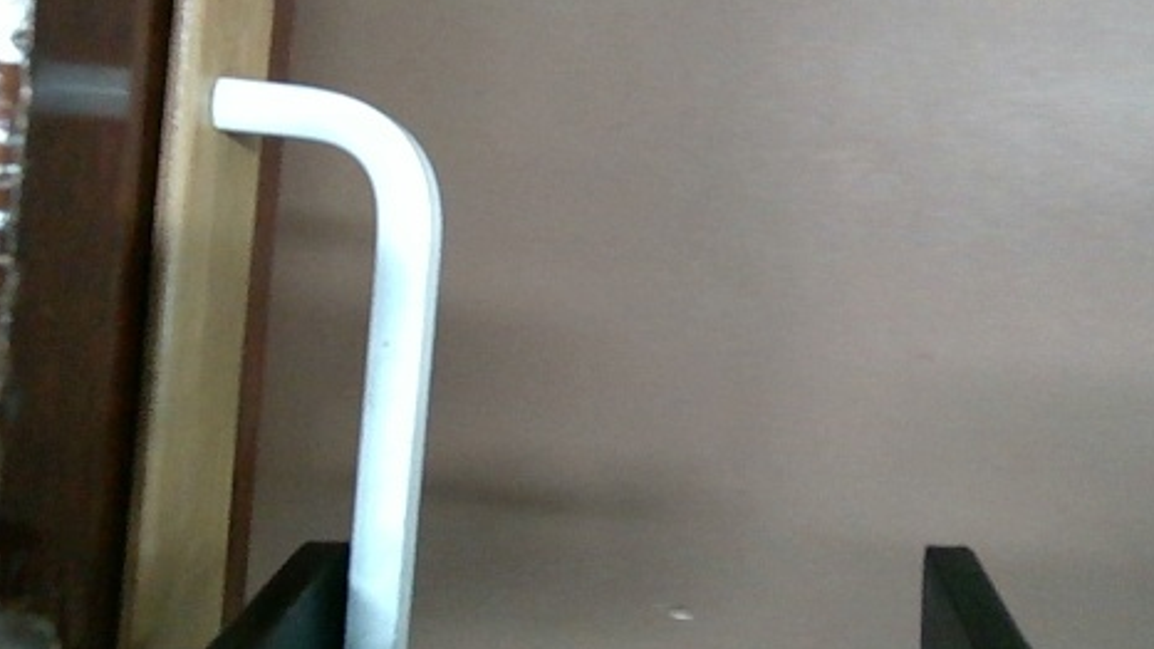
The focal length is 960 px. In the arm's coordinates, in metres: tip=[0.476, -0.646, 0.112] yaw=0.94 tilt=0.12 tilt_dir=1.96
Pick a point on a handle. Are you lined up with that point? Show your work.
Handle: at (412, 372)
Going straight down, the gripper lands at: (642, 451)
Gap right in the image ≈ -0.031 m
Gap up in the image ≈ 0.043 m
Image right, in the arm's axes = (cos(yaw), sin(yaw)) = (cos(0.94), sin(0.94)) = (0.590, 0.808)
Image up, in the arm's axes = (-sin(yaw), cos(yaw)) = (-0.808, 0.590)
Move = gap right × image right + gap up × image up = -0.031 × (0.590, 0.808) + 0.043 × (-0.808, 0.590) = (-0.053, 0.000) m
New position = tip + move = (0.476, -0.646) + (-0.053, 0.000) = (0.423, -0.646) m
Distance to move = √((-0.053)² + 0.000²) = 0.053 m
Lined up (within 0.02 m)? 0.053 ≥ 0.02, so no
